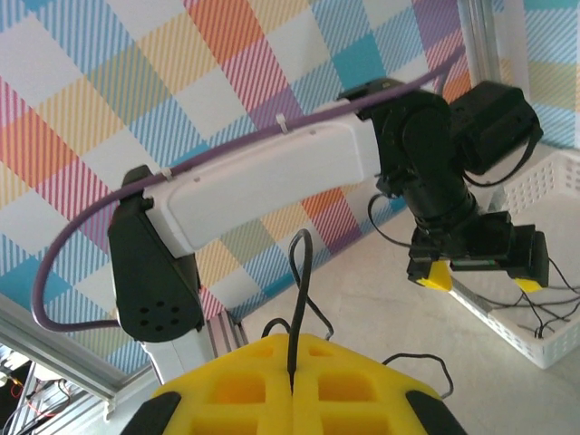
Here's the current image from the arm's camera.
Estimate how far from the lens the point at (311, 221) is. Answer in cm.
About 75.5 cm.
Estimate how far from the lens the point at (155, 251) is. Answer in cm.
About 25.0 cm.
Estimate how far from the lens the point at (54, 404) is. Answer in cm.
About 82.2 cm.
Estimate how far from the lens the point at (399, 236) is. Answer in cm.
About 70.4 cm.
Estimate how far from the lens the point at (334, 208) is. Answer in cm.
About 76.1 cm.
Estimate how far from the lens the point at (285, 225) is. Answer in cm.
About 73.8 cm.
